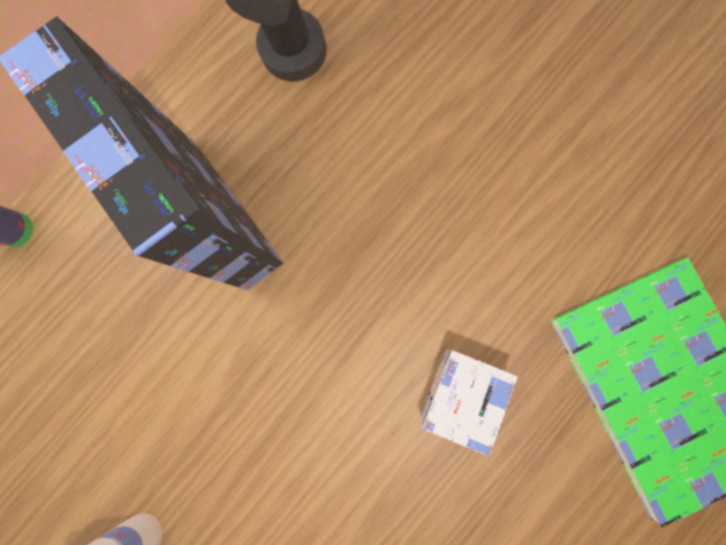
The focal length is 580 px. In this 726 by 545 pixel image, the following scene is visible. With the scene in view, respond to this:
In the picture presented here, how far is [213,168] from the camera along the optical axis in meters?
0.728

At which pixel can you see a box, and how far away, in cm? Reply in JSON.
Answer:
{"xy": [137, 161], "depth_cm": 43.4}

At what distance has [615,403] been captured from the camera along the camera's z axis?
633 millimetres

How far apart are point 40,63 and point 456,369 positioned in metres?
0.440

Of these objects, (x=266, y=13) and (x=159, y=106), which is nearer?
(x=266, y=13)

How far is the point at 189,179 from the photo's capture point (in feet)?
1.611

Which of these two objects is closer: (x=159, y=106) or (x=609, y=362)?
(x=609, y=362)

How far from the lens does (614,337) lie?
25.25 inches

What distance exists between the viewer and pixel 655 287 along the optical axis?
64.4 cm

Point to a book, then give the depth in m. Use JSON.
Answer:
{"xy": [674, 393], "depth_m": 0.629}

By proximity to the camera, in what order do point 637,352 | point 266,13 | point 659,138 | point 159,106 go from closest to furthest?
1. point 266,13
2. point 637,352
3. point 659,138
4. point 159,106

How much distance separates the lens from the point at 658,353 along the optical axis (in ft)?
2.084

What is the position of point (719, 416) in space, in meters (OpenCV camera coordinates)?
(0.389, 0.157, 0.622)

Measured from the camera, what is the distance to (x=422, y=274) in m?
0.695

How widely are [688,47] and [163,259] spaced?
66.7 centimetres

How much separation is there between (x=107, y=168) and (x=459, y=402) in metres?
0.372

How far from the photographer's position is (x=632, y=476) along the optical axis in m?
0.643

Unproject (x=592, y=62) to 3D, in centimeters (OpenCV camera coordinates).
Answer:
(28.7, -26.2, 70.8)

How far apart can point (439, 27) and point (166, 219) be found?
1.561ft
